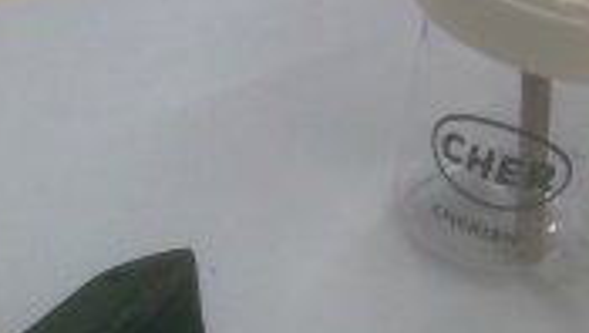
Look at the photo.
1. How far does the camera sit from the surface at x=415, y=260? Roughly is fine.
Approximately 10 in.
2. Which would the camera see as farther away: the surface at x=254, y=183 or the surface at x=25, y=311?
That's the surface at x=254, y=183.
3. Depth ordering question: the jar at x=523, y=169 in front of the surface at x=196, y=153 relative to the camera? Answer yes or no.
Yes.
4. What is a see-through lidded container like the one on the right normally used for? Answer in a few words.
Holding drinks or other contents
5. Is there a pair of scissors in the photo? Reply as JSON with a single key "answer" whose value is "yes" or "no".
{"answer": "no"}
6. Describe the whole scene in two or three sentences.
A clear container with a cream-coloured lid and dark printed lettering stands on a plain white surface at the right, with a greyish stick-like piece visible inside it. At the bottom left, a dark green pointed shape, possibly a gripper finger, comes into view. The picture is slightly blurry.
